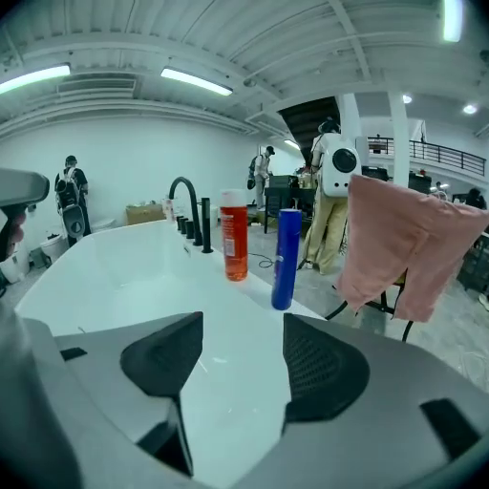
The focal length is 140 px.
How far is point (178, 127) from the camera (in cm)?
257.3
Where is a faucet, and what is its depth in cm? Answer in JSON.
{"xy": [195, 210], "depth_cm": 56.5}
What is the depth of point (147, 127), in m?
2.18
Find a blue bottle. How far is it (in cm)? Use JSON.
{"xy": [286, 257], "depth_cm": 22.1}
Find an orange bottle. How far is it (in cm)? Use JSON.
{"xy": [234, 235], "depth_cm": 30.7}
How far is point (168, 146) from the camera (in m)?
2.61
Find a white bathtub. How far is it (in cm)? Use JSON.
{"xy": [127, 277], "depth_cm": 96.5}
